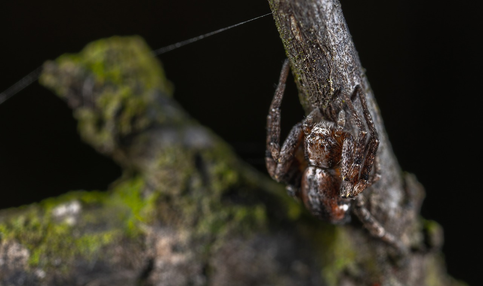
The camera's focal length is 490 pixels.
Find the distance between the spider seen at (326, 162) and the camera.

3.1 cm

